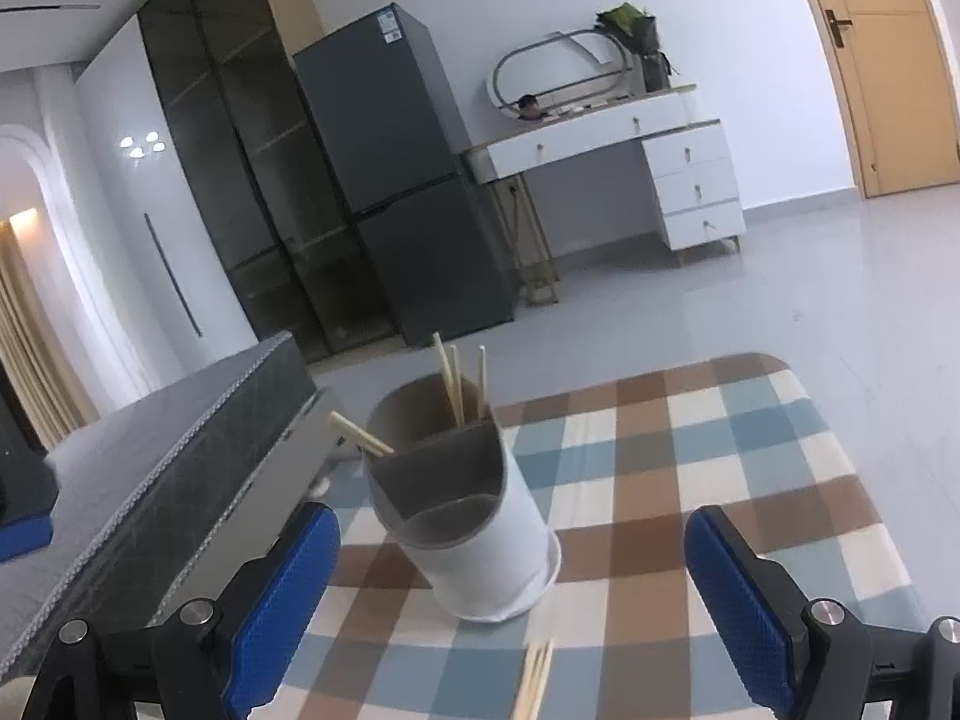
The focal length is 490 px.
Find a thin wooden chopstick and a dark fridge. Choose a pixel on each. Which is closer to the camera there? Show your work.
Thin wooden chopstick: at (358, 435), depth: about 35.9 cm
Dark fridge: at (375, 83), depth: about 158.1 cm
Compare the depths: 35.9 < 158.1
Closer to the camera: thin wooden chopstick
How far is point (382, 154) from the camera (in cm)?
171.3
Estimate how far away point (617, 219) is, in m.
2.296
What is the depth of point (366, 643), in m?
0.379
